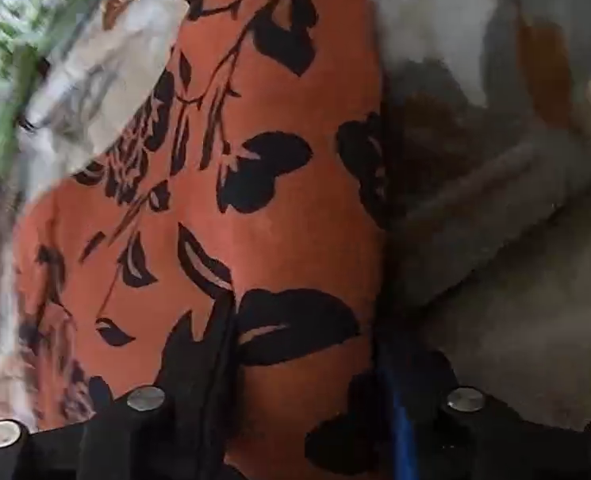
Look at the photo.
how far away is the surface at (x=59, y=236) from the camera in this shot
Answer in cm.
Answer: I'd say 22.4 cm.
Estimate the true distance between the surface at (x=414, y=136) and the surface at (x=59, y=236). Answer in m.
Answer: 0.178 m
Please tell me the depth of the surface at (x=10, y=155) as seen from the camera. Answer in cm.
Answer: Around 62.8 cm.
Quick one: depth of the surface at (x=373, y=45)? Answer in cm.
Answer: I'd say 12.6 cm.
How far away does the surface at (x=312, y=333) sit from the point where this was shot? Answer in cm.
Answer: Looks like 9.8 cm.
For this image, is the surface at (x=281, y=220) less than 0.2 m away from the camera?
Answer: yes
